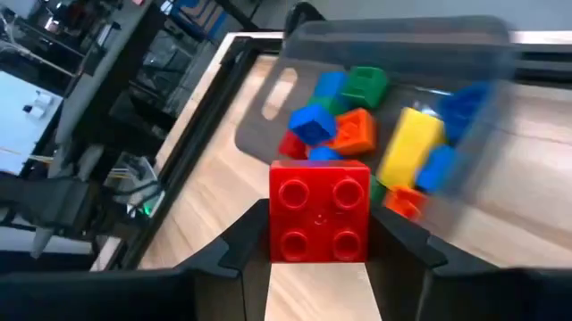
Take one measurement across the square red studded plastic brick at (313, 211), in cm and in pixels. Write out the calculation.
True span ≈ 3.1 cm
Edges: (270, 211), (369, 211)
Span in pixels = 369 - 270 = 99 px
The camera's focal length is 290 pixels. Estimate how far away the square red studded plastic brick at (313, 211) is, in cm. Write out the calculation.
Distance from the camera = focal length * true span / span in pixels = 290 * 3.1 / 99 = 9.1 cm
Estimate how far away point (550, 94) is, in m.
0.196
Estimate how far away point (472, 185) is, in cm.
19.8
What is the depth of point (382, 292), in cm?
8.1
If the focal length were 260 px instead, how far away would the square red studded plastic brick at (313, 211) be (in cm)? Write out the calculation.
Distance from the camera = focal length * true span / span in pixels = 260 * 3.1 / 99 = 8.1 cm
